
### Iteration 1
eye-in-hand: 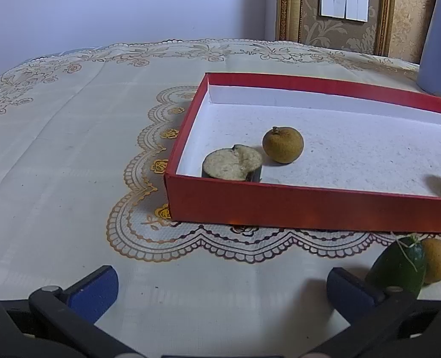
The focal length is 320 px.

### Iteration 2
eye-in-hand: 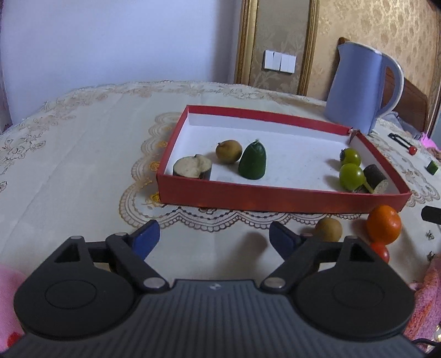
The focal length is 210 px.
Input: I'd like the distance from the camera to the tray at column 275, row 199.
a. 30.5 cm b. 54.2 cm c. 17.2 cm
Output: c. 17.2 cm
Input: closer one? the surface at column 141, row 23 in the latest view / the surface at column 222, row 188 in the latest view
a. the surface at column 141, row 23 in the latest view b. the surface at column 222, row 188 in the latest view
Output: b. the surface at column 222, row 188 in the latest view
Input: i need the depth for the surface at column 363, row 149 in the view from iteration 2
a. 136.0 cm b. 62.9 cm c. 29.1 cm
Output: c. 29.1 cm
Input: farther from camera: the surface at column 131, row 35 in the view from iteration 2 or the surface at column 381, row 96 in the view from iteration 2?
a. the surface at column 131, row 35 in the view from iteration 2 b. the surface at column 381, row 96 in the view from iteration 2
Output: a. the surface at column 131, row 35 in the view from iteration 2
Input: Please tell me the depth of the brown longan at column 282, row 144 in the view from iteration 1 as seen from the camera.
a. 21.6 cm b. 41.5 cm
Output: a. 21.6 cm
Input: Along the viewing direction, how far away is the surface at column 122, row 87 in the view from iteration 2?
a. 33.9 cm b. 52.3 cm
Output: b. 52.3 cm
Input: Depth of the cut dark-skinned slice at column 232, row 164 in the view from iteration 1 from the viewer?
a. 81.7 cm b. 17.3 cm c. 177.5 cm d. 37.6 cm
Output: b. 17.3 cm
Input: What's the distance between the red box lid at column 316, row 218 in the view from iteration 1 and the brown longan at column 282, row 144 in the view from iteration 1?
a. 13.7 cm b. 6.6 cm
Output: b. 6.6 cm
